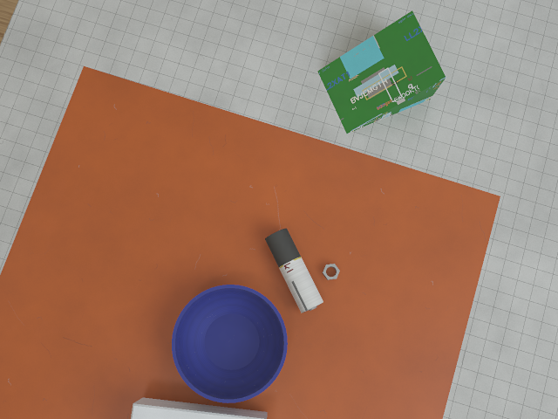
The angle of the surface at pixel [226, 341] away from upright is 90°.
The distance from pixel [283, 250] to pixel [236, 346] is 9 cm.
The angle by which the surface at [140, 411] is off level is 1°.
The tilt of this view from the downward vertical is 10°.
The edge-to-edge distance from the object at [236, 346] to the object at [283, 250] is 2 cm.
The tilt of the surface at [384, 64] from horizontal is 32°.
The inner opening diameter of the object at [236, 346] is 9 cm.
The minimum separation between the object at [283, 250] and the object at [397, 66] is 10 cm.
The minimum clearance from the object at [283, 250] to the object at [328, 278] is 1 cm.
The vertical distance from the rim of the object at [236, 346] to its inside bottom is 3 cm.
